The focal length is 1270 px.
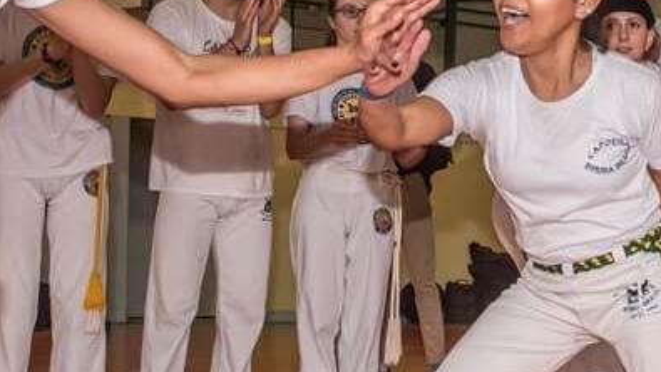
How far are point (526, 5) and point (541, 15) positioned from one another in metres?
0.05

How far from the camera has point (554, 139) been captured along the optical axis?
3326mm

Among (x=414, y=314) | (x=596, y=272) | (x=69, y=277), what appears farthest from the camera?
(x=414, y=314)

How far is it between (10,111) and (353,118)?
1.42 meters

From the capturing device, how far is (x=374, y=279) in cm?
563

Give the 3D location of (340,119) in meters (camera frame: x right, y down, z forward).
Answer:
(0.05, -0.29, 5.54)

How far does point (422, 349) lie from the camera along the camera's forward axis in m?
11.4

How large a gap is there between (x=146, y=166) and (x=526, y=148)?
12336 mm

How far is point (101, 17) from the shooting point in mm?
2426

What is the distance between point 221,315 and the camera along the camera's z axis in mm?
5263

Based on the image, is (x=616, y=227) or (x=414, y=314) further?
(x=414, y=314)

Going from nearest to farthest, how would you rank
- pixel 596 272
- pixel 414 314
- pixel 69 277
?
pixel 596 272 → pixel 69 277 → pixel 414 314

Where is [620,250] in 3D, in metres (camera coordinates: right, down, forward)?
(0.75, 0.17, 3.26)

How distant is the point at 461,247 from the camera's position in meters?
13.9

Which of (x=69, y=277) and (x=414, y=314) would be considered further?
(x=414, y=314)

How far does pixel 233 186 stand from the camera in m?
5.17

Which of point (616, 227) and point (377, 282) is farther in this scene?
point (377, 282)

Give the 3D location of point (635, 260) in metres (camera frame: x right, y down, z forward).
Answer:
(0.79, 0.19, 3.24)

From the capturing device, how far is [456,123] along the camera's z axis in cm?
342

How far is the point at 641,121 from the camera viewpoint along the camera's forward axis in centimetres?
334

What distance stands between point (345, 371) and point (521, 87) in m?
2.50

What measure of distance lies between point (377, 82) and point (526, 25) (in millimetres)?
633

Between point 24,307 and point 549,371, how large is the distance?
8.25ft
